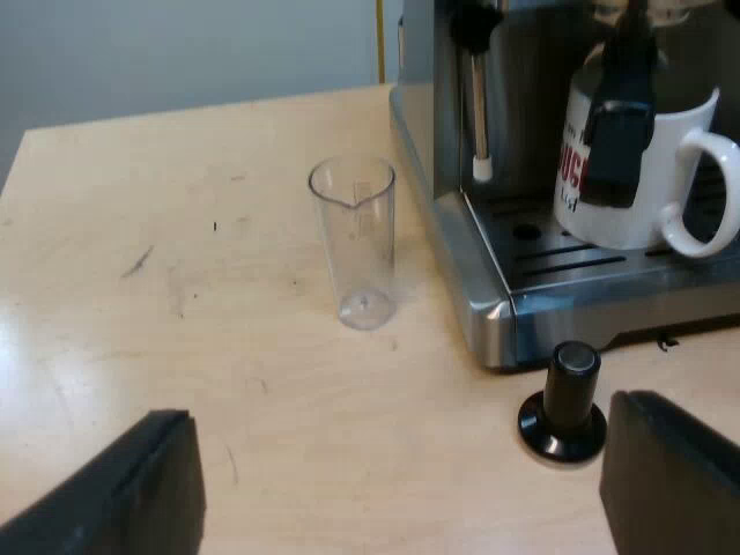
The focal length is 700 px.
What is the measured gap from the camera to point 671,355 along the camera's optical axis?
0.45 meters

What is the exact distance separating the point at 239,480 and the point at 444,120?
258mm

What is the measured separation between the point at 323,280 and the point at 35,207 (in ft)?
0.90

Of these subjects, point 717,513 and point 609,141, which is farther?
point 609,141

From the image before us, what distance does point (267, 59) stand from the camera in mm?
1021

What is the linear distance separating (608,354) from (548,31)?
20.3 centimetres

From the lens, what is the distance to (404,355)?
1.510ft

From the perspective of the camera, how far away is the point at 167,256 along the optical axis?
54.8 cm

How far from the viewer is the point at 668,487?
97 mm

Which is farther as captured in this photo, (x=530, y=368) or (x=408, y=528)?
(x=530, y=368)

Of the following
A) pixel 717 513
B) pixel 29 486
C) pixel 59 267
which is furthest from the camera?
pixel 59 267

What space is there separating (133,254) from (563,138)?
0.33 m

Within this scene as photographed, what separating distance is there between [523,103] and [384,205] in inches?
4.59

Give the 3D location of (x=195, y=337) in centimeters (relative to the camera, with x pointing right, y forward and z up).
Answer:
(-12.6, 48.2, -2.9)

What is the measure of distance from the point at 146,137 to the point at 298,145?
15.2 centimetres

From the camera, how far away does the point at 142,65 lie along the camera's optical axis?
98.1 centimetres

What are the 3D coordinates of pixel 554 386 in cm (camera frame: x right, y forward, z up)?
(9.2, 37.0, -4.8)

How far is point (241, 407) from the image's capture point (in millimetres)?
437

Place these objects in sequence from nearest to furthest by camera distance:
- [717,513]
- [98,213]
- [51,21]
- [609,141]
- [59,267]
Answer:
[717,513]
[609,141]
[59,267]
[98,213]
[51,21]

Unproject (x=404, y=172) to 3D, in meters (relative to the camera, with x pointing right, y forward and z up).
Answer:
(0.021, 0.606, 0.106)

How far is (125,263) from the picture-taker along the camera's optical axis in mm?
544

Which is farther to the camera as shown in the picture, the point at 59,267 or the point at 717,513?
the point at 59,267

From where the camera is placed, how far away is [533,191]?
48.8cm
